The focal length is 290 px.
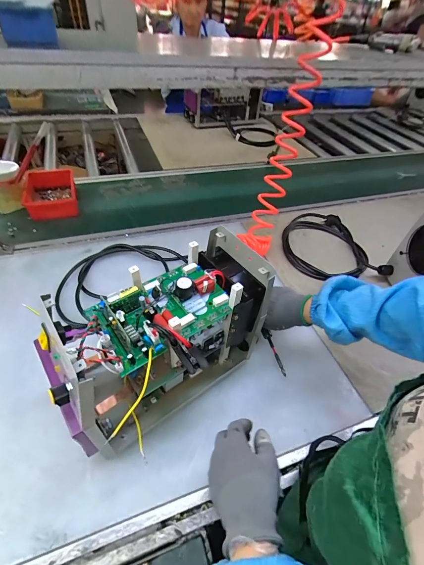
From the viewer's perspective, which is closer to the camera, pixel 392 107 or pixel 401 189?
pixel 401 189

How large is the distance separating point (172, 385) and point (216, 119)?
55.84 inches

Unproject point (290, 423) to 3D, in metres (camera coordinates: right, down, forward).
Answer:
(0.134, 0.243, 0.490)

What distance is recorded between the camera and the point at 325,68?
66.5cm

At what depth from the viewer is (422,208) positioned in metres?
0.959

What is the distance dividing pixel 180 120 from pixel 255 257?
1.328 metres

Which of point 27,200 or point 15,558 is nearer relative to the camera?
point 15,558

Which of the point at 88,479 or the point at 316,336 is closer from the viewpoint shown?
the point at 88,479

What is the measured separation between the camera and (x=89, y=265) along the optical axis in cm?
70.2

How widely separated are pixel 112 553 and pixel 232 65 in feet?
2.898

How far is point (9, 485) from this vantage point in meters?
0.405

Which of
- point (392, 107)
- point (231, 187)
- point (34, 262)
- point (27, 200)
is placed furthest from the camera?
point (392, 107)

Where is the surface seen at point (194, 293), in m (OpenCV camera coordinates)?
(-0.024, 0.015, 0.406)

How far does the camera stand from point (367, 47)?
0.845 metres

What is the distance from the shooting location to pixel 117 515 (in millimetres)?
389

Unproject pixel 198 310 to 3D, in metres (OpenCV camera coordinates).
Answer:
(-0.019, 0.039, 0.399)

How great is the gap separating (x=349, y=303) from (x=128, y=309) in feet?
1.082

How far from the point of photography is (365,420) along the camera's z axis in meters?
0.499

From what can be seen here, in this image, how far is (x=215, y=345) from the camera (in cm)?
45.4

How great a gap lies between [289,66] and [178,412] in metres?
0.744

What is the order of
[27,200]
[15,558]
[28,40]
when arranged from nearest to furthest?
1. [15,558]
2. [28,40]
3. [27,200]

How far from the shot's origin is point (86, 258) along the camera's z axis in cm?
73.1

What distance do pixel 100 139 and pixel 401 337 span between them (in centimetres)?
246.9
